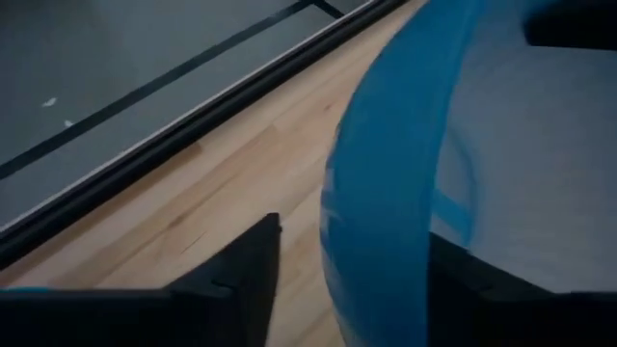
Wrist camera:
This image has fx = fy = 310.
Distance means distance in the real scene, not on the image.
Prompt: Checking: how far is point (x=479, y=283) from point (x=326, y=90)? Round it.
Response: 13 inches

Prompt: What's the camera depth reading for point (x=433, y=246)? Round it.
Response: 3 inches

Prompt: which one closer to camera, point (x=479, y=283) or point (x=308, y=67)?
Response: Point (x=479, y=283)

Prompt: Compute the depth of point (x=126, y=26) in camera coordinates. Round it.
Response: 66 inches

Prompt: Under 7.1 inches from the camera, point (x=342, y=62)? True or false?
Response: False

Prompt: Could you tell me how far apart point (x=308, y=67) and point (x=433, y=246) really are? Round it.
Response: 14 inches

